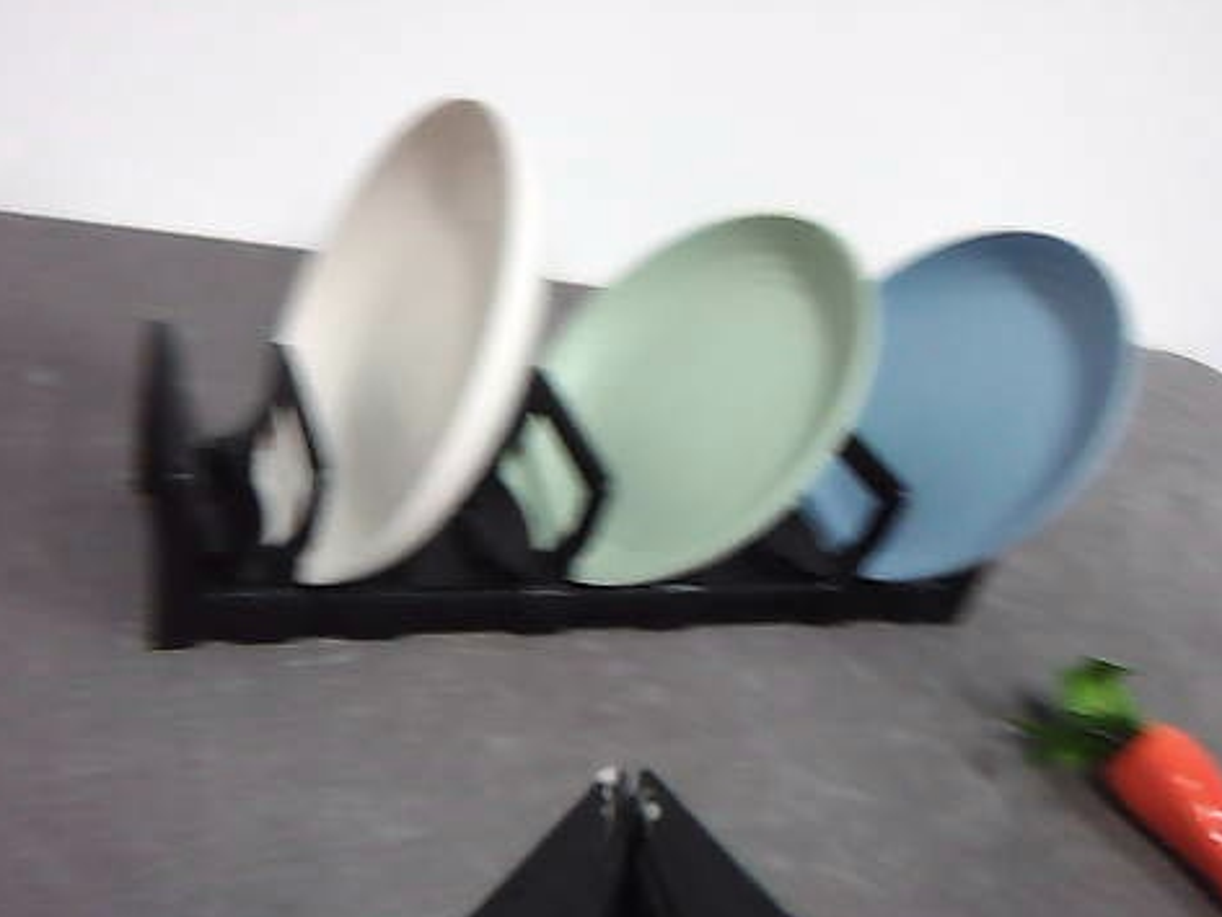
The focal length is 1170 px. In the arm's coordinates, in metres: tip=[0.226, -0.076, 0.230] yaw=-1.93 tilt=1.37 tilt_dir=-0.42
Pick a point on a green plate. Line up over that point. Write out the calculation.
Green plate: pixel (713, 395)
Where the gripper would land: below the picture
Error right in the picture ≈ 0.075 m
Error up in the picture ≈ 0.422 m
Picture right, in the arm's axes = (cos(yaw), sin(yaw)) = (cos(-1.93), sin(-1.93)) = (-0.352, -0.936)
Picture up, in the arm's axes = (-sin(yaw), cos(yaw)) = (0.936, -0.352)
Move = error right * picture right + error up * picture up = 0.075 * (-0.352, -0.936) + 0.422 * (0.936, -0.352) = (0.369, -0.219) m
Goal = tip + move = (0.226, -0.076) + (0.369, -0.219) = (0.595, -0.295) m
Length of the move = sqrt(0.369^2 + (-0.219)^2) = 0.429 m
Lined up before moving (within 0.02 m)? 0.429 >= 0.02, so no
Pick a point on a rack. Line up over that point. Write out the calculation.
Rack: pixel (431, 602)
Where the gripper would land: below the picture
Error right in the picture ≈ -0.032 m
Error up in the picture ≈ 0.303 m
Picture right, in the arm's axes = (cos(yaw), sin(yaw)) = (cos(-1.93), sin(-1.93)) = (-0.352, -0.936)
Picture up, in the arm's axes = (-sin(yaw), cos(yaw)) = (0.936, -0.352)
Move = error right * picture right + error up * picture up = -0.032 * (-0.352, -0.936) + 0.303 * (0.936, -0.352) = (0.295, -0.077) m
Goal = tip + move = (0.226, -0.076) + (0.295, -0.077) = (0.521, -0.153) m
Length of the move = sqrt(0.295^2 + (-0.077)^2) = 0.305 m
Lined up before moving (within 0.02 m)? 0.305 >= 0.02, so no
